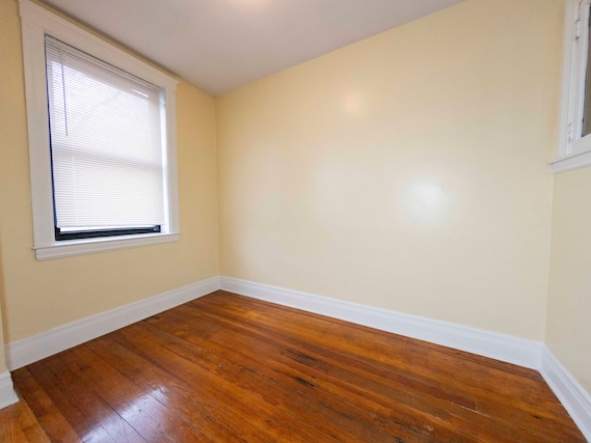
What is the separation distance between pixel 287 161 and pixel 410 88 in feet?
4.23

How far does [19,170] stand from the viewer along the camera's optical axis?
163 cm

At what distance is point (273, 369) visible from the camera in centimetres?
155

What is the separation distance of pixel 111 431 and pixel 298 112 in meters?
2.65

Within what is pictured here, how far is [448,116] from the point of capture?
1.68 metres

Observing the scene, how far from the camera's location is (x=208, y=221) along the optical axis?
9.89 feet

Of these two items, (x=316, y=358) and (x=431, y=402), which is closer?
(x=431, y=402)

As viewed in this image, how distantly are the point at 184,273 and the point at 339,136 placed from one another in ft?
7.53

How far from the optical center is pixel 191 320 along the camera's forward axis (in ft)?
7.47

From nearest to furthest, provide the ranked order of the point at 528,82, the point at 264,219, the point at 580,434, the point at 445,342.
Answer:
the point at 580,434
the point at 528,82
the point at 445,342
the point at 264,219

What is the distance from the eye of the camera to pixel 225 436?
3.61ft

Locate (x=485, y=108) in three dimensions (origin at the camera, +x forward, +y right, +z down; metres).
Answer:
(1.56, 1.34, -0.80)

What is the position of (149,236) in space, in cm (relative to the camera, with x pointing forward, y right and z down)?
(238, -148, 15)

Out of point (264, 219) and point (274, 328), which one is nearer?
point (274, 328)

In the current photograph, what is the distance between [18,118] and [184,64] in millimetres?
1392

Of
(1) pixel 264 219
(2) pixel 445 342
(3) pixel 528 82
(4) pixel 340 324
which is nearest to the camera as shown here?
(3) pixel 528 82

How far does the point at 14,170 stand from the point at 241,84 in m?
2.11

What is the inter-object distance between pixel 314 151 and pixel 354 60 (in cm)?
86

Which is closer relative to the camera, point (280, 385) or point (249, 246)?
point (280, 385)

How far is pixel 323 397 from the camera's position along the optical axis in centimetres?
130

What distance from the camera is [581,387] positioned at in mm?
1107

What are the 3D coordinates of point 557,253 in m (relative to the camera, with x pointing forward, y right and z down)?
(1.37, 1.64, 0.20)

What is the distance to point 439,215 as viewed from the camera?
1.76m
